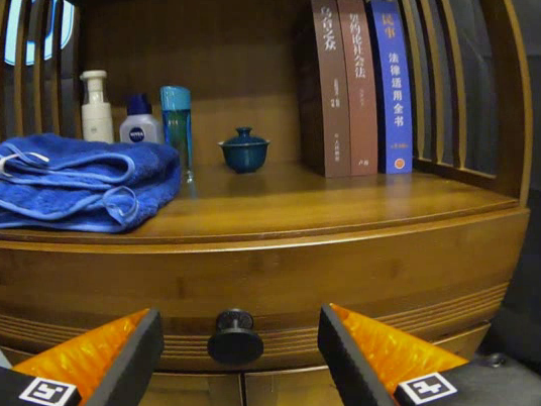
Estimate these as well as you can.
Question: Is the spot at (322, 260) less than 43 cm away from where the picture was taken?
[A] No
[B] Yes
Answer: [B] Yes

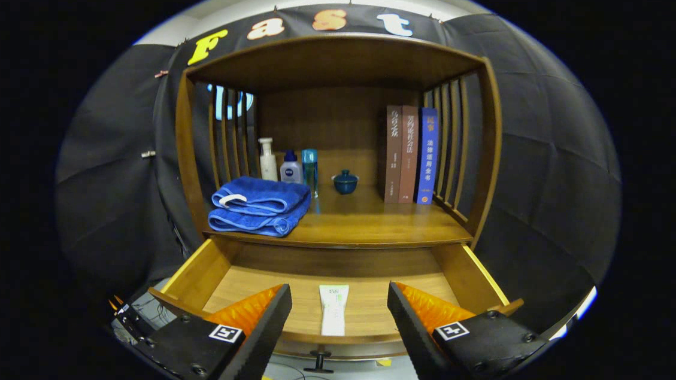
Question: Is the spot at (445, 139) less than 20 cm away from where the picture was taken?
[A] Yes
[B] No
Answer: [B] No

